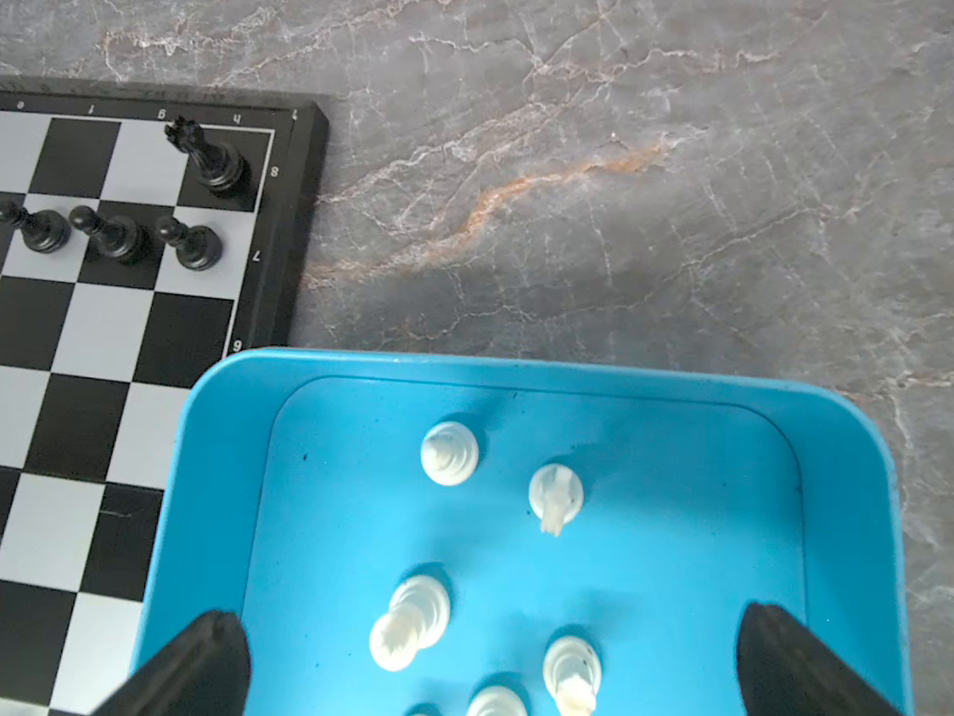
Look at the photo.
1. Which way should the gripper move sideways to bump into the black pawn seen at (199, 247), right or left, from the camera's view?
Left.
2. If the gripper and the black pawn were listed in the camera's left-to-right order, would the black pawn come last?
No.
